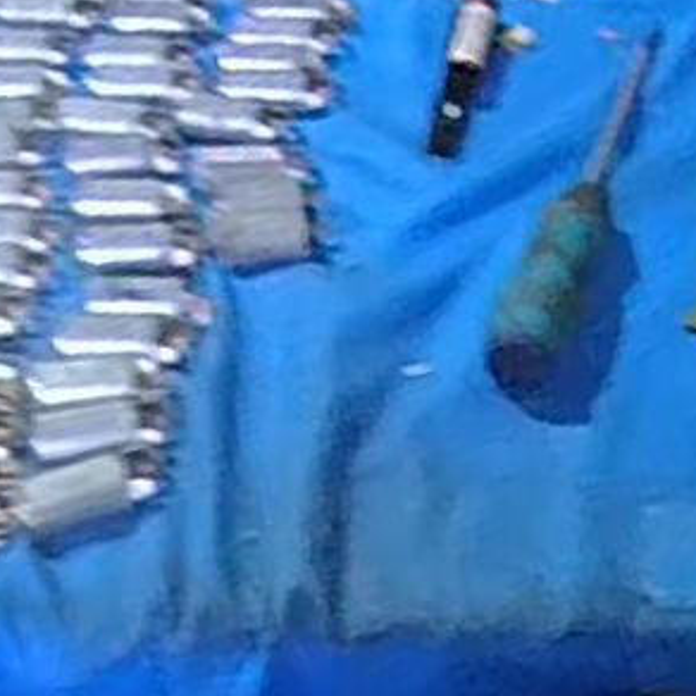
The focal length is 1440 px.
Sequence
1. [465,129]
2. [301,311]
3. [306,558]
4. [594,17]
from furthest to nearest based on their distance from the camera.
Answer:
[594,17] > [465,129] > [301,311] > [306,558]

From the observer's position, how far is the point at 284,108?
61.9cm

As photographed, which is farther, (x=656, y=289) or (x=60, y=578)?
(x=656, y=289)

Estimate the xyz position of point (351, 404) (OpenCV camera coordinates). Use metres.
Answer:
(0.001, 0.020, 0.508)

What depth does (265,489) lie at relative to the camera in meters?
0.479

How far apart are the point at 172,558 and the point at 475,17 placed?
0.311 meters

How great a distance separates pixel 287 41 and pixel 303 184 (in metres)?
0.097

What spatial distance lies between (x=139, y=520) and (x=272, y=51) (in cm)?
25.8

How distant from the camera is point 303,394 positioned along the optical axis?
506 millimetres

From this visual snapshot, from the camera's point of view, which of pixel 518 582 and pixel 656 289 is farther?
pixel 656 289

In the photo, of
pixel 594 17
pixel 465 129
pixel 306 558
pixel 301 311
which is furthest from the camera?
pixel 594 17

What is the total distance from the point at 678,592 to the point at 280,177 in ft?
0.775

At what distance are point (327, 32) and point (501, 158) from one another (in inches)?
4.32

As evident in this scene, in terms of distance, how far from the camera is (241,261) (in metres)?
0.554

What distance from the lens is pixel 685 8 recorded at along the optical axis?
2.250ft

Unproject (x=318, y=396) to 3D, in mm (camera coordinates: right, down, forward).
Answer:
(-10, 17, 506)

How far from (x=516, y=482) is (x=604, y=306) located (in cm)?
9.0

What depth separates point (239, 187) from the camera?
583 mm

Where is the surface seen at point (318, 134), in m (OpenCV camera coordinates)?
(-0.012, -0.090, 0.609)

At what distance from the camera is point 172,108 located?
61.5 cm

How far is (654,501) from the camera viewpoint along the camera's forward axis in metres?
0.490

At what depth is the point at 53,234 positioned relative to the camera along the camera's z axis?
0.560 meters

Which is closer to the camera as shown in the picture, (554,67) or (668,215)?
(668,215)
